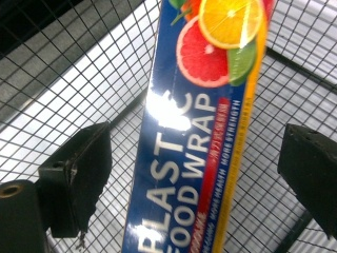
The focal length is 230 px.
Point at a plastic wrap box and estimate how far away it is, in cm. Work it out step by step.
Pixel: (197, 131)
Edge pixels: (143, 117), (245, 134)
Span in the image = √((245 - 143)² + (134 - 117)²) = 103 px
Physical span ≈ 4.9 cm
Distance = focal length · physical span / span in the image = 230 · 4.9 / 103 = 10.9 cm
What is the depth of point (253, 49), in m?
0.10
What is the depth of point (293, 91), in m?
0.24
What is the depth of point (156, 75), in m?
0.11
